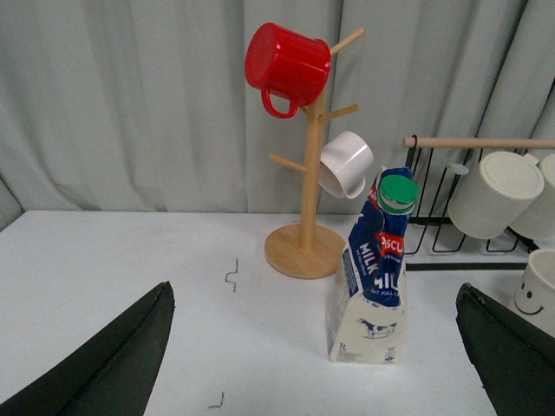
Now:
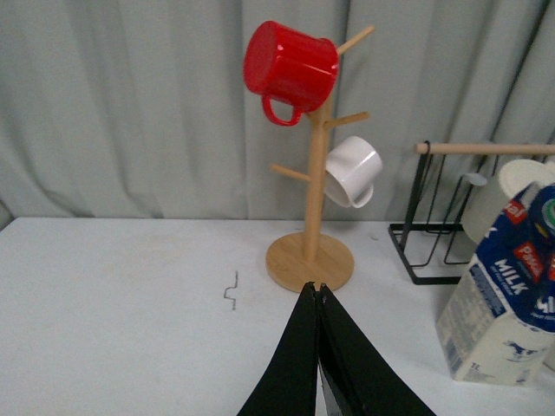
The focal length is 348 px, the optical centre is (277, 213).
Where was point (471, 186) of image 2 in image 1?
[456, 177]
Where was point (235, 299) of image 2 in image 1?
[235, 283]
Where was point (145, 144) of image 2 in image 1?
[151, 139]
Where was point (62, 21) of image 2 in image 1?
[77, 23]
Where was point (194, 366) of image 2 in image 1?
[198, 341]
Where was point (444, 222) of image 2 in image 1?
[431, 214]
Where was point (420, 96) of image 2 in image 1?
[408, 94]
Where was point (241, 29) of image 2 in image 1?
[242, 32]
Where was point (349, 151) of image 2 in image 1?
[343, 144]
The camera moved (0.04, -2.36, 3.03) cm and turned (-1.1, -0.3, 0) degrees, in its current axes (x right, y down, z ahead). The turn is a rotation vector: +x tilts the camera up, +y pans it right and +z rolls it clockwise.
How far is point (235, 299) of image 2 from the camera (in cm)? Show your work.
Same point in image 1: (235, 283)
Lens distortion: small
With the camera's turn undone = (235, 283) rotated by (1.1, 0.3, 0) degrees = (237, 276)
Shift in y = 276 - 299 = -23 px
Pixels from centre = 276 - 213 = 63 px
Depth = (focal length × move down - pixels from centre × move ahead) / shift = (348 × (-2.36) - 63 × 3.03) / (-23) = (-821.28 - 190.89) / (-23) = -1012.17 / (-23) = 44.0 cm
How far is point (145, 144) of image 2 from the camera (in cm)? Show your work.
Same point in image 1: (151, 139)
Lens distortion: small
With the camera's turn undone = (151, 139) rotated by (1.1, 0.3, 0) degrees = (153, 132)
Shift in y = 132 - 144 = -12 px
Pixels from centre = 132 - 213 = -81 px
Depth = (focal length × move down - pixels from centre × move ahead) / shift = (348 × (-2.36) - (-81) × 3.03) / (-12) = (-821.28 - (-245.43)) / (-12) = -575.85 / (-12) = 48.0 cm
